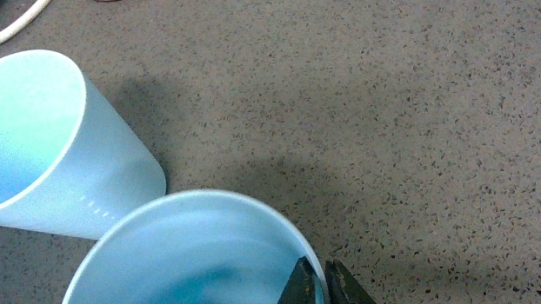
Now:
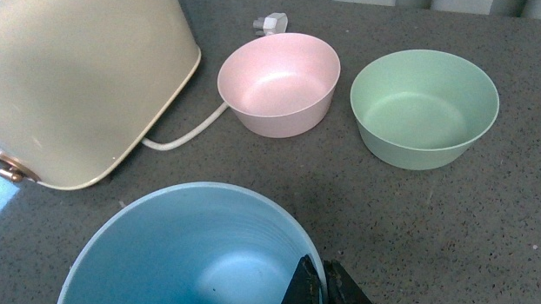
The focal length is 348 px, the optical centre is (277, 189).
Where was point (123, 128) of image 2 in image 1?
out of view
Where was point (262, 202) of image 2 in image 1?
moved
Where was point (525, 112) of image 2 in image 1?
out of view
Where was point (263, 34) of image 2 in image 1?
out of view
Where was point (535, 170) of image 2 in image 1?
out of view
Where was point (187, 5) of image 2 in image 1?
out of view
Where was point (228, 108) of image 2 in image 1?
out of view
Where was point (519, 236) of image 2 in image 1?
[393, 26]
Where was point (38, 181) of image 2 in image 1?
out of view
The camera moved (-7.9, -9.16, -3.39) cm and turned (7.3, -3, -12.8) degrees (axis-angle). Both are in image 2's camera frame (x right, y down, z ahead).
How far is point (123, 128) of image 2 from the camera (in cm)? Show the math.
Same point in image 1: out of view, so can't triangulate
Estimated depth ≈ 32.8 cm
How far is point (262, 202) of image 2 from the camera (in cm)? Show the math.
Same point in image 1: it moved, so can't triangulate
Estimated depth ≈ 10.5 cm
